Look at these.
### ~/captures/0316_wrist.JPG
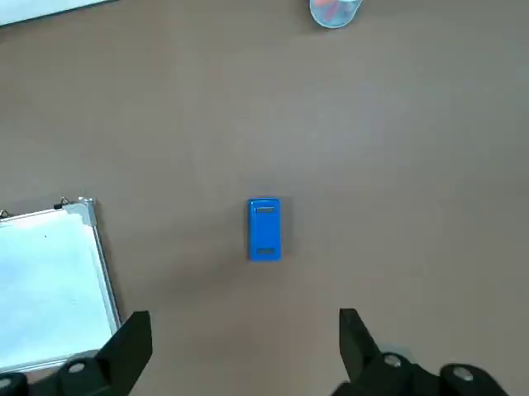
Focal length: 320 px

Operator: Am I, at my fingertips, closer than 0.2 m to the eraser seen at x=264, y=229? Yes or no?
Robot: No.
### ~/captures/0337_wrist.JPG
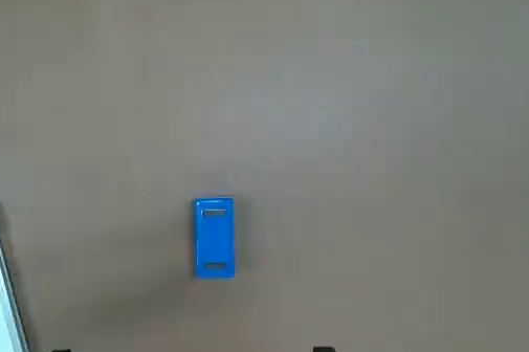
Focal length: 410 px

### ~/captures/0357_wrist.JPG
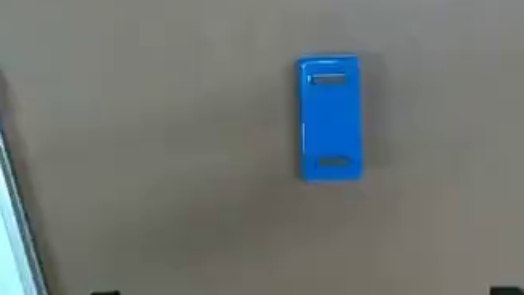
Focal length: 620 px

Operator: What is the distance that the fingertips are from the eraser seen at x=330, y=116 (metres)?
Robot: 0.383 m.
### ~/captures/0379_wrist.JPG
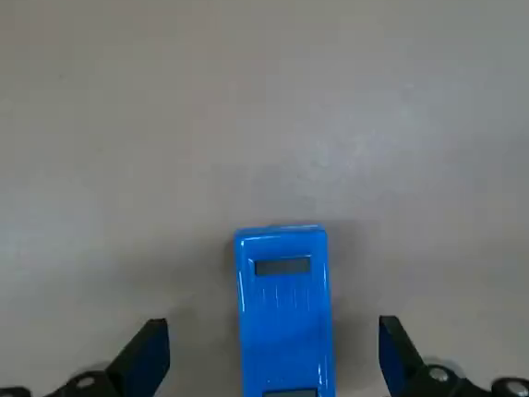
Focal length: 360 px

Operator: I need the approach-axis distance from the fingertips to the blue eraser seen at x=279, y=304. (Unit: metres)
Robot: About 0.037 m.
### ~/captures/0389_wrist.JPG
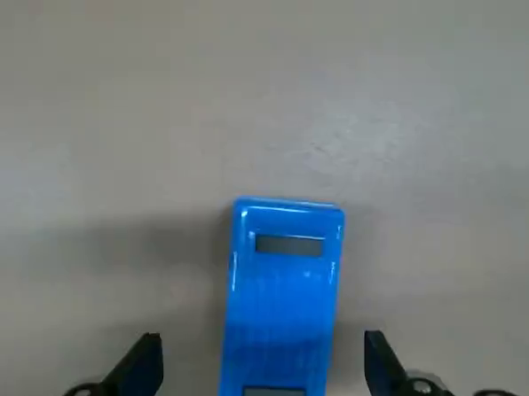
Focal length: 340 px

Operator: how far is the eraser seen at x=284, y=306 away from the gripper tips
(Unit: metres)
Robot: About 0.015 m straight-line.
